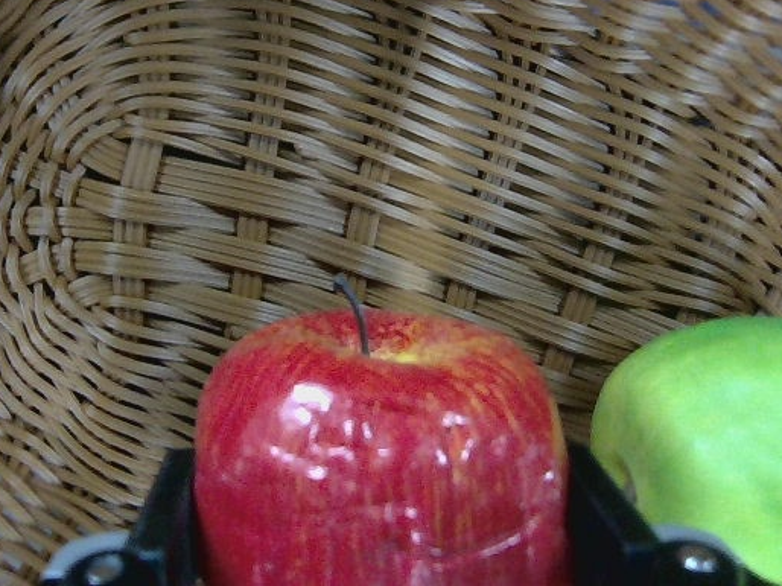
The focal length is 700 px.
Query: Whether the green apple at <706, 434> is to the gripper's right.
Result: yes
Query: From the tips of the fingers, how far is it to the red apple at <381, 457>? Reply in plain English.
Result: I'd put it at 47 millimetres.
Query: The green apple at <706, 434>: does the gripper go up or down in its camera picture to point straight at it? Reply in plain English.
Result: Go up.
